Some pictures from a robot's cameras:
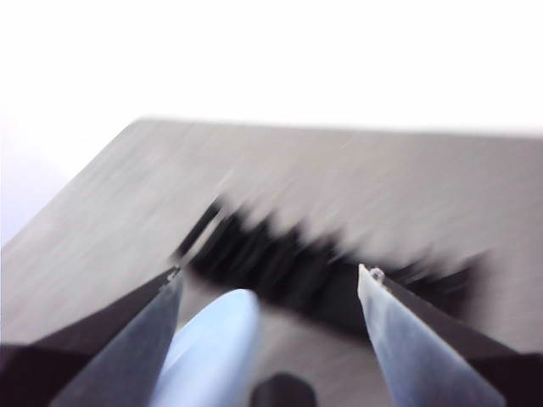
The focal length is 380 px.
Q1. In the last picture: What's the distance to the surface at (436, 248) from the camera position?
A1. 534 mm.

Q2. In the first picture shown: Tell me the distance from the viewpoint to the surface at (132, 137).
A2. 984 mm.

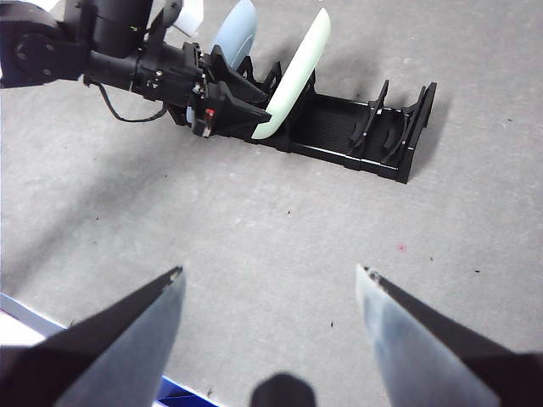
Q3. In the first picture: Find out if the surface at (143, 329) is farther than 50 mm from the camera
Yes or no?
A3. Yes.

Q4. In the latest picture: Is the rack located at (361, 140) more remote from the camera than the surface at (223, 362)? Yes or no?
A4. Yes.

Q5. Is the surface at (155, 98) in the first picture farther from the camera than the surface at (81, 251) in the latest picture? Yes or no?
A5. Yes.

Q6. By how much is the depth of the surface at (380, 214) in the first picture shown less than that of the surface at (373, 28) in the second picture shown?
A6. 93 mm.

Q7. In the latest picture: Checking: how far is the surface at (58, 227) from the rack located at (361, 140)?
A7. 479 mm.

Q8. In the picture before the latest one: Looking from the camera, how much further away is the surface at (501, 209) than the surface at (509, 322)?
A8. 101 mm.

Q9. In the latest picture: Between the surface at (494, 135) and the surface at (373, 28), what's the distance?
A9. 298 mm.

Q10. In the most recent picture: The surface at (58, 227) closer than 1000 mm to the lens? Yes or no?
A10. Yes.

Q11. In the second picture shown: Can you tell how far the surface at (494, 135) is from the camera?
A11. 544 mm.

